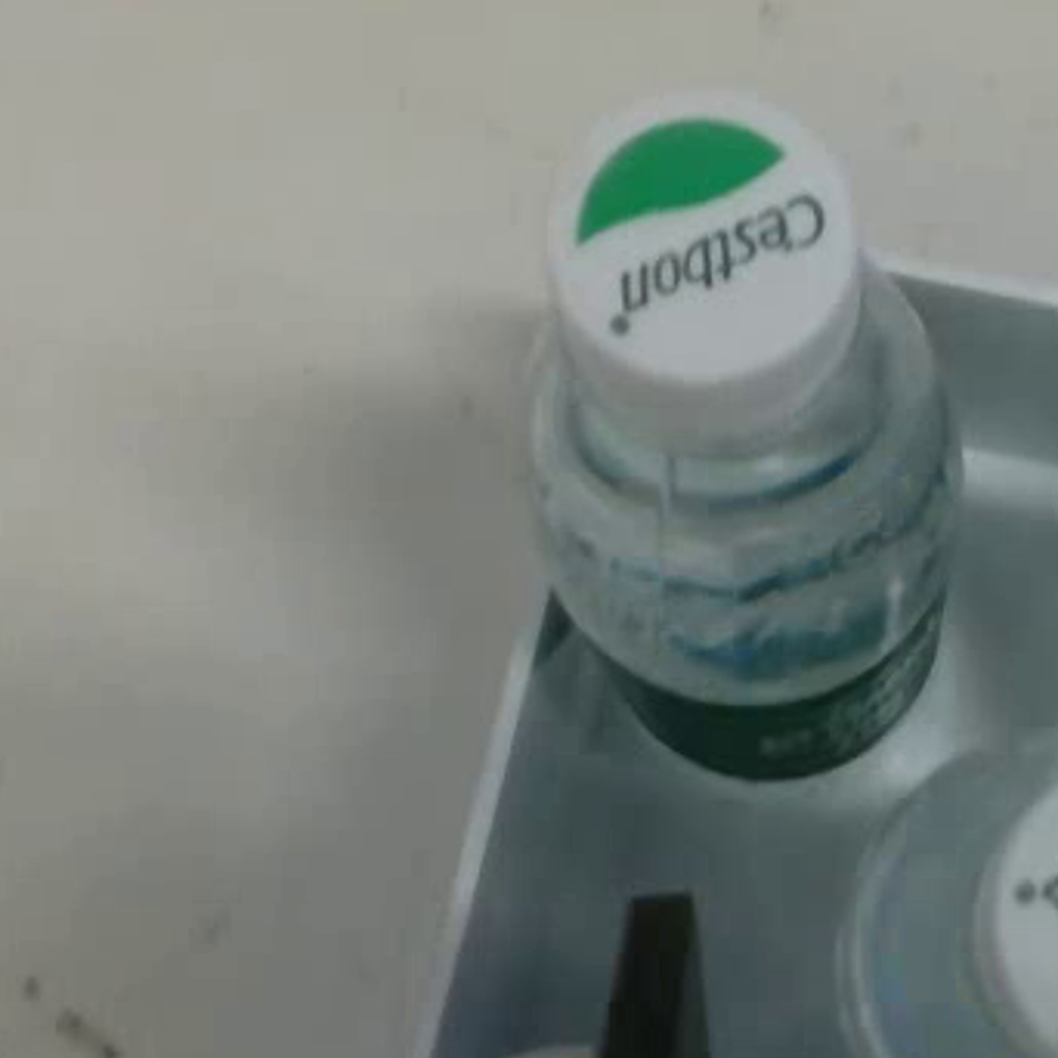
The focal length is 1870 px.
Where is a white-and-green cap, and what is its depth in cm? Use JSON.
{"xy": [700, 239], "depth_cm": 18.4}
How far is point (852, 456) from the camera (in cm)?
21.3
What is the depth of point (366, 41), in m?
0.401
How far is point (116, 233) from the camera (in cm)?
39.2
